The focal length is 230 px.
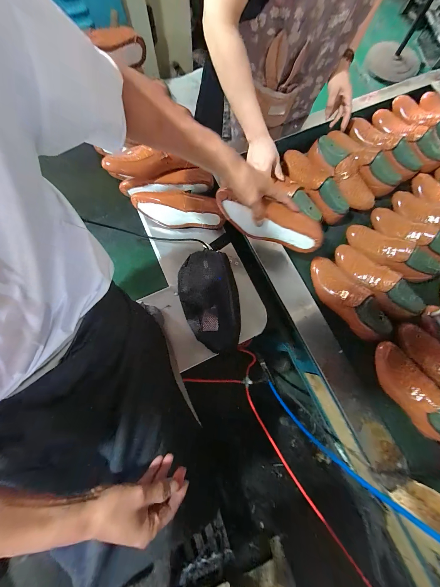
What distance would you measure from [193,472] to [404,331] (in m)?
1.203

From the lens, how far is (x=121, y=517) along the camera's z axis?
307mm

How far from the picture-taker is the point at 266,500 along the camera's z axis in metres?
1.115

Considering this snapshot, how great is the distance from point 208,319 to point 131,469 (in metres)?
0.313

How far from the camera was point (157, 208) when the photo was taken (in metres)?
0.602

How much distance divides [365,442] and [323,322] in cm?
29.8

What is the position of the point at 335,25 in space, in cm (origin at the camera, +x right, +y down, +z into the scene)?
(25.8, -59.7, 50.3)

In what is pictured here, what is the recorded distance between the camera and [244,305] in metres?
0.620

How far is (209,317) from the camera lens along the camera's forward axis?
1.752ft

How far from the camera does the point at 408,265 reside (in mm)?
614

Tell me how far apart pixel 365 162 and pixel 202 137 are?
57.2 cm

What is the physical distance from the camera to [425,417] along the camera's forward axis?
21.15 inches

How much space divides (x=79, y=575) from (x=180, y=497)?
1.081 meters

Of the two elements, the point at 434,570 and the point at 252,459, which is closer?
the point at 434,570

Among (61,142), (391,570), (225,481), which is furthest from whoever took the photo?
(225,481)

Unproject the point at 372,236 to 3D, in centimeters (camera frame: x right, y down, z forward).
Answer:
(44.1, -16.4, 65.1)

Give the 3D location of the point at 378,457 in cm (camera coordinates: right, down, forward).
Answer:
(37.7, 38.9, 53.5)

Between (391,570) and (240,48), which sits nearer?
(240,48)

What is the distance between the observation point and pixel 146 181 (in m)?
0.595

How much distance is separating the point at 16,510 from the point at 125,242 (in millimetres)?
544

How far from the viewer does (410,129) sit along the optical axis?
72.6 cm

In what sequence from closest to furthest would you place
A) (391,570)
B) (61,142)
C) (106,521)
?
1. (61,142)
2. (106,521)
3. (391,570)

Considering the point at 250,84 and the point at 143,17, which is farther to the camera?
the point at 143,17
